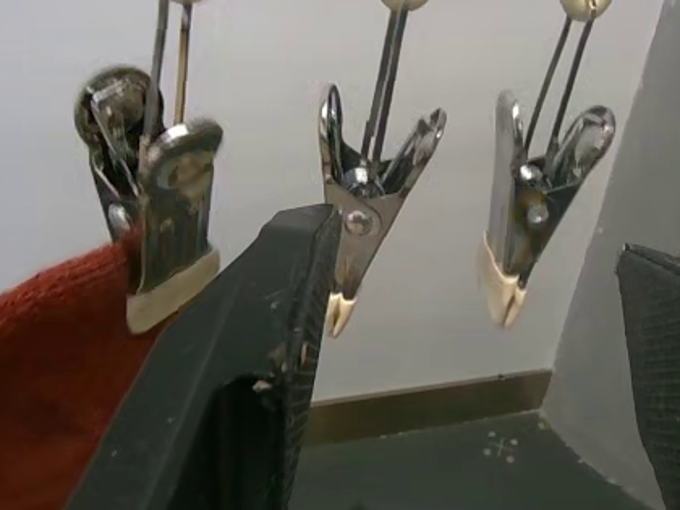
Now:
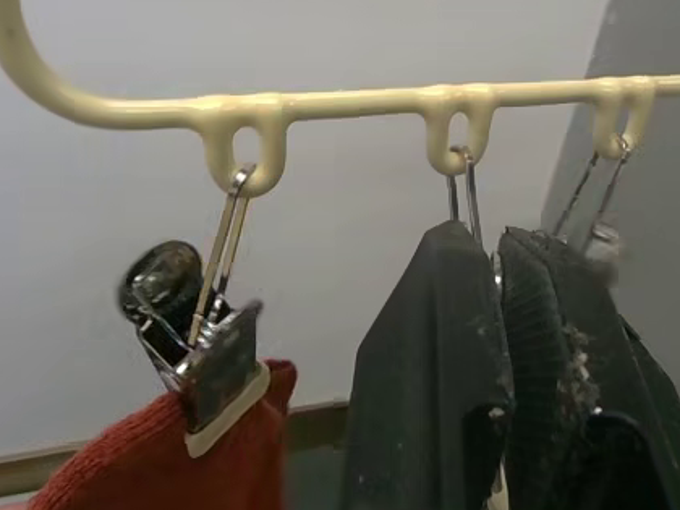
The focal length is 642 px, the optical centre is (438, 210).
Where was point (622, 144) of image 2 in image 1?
moved
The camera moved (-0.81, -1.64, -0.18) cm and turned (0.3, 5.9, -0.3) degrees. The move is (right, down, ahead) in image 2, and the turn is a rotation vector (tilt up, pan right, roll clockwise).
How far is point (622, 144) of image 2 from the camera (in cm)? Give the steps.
Match in image 1: it moved, so can't triangulate
Estimated depth ≈ 16.5 cm
